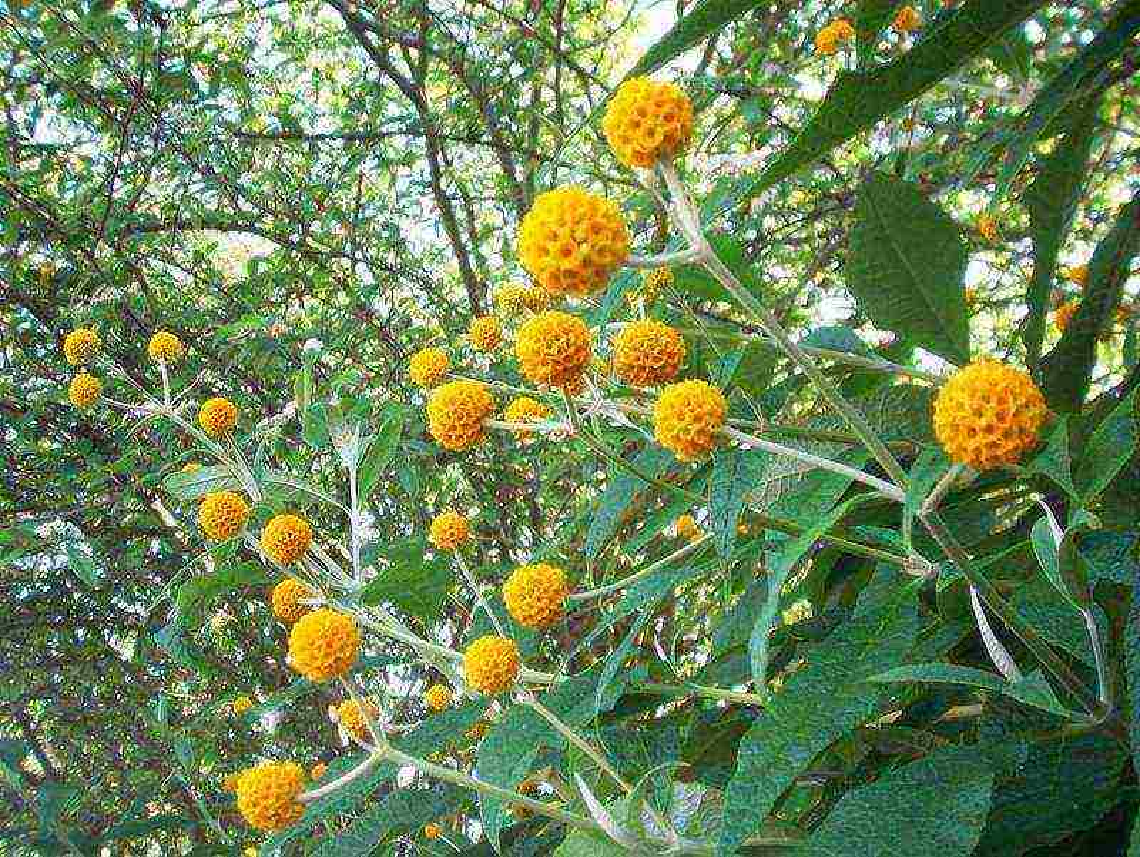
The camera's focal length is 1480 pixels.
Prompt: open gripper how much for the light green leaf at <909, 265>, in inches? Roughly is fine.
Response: About 1 in, judging by the image.

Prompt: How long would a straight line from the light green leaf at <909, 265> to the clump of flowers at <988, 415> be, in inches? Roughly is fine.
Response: I'd say 2 in.

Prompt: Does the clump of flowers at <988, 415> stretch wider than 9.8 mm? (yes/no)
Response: Yes.

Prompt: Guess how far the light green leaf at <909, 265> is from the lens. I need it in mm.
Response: Maybe 322 mm.

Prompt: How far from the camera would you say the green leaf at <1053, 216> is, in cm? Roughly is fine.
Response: The green leaf at <1053, 216> sits about 32 cm away.

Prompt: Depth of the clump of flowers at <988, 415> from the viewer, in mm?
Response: Around 286 mm.

